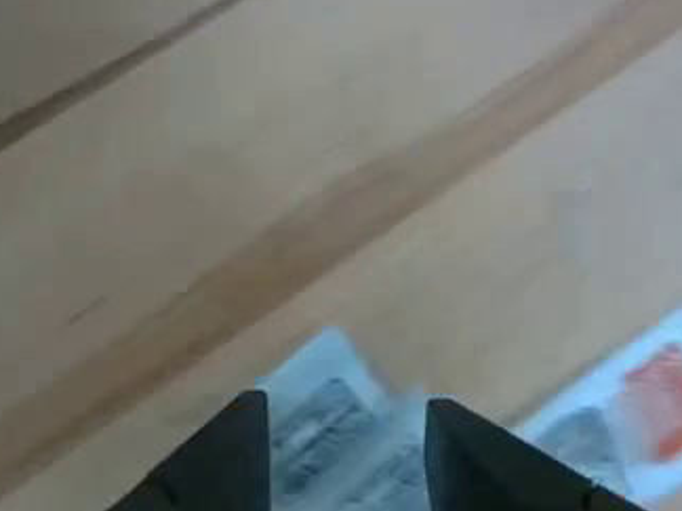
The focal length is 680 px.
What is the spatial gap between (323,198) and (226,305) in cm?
2.4

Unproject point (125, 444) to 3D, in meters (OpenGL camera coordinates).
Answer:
(-0.036, -0.032, -0.110)

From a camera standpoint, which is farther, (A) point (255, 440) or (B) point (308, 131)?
(B) point (308, 131)

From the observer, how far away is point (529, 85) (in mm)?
127

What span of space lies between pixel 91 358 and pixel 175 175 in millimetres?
33

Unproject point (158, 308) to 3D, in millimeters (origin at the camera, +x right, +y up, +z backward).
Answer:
(-30, -9, -110)

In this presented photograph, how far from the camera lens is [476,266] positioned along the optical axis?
0.414 ft

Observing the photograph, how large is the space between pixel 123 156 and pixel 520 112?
0.070 meters

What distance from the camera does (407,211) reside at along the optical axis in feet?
0.398

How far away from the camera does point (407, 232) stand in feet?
0.399

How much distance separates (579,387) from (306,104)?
0.075 meters

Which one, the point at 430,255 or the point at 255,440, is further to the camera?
the point at 430,255

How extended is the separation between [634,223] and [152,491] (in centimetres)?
10.5

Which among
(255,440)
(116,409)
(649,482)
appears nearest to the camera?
(255,440)

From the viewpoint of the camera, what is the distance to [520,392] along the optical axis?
0.427 ft

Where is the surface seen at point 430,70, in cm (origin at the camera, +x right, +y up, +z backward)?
(1.5, 3.2, -12.1)

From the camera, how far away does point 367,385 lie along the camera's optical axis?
0.387ft

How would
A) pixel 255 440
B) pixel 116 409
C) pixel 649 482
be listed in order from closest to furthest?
pixel 255 440
pixel 116 409
pixel 649 482

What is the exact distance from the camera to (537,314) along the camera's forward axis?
0.428ft

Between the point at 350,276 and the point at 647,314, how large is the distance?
6.2cm

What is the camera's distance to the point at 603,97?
131mm

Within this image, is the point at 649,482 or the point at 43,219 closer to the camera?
the point at 43,219

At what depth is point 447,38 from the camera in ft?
0.398
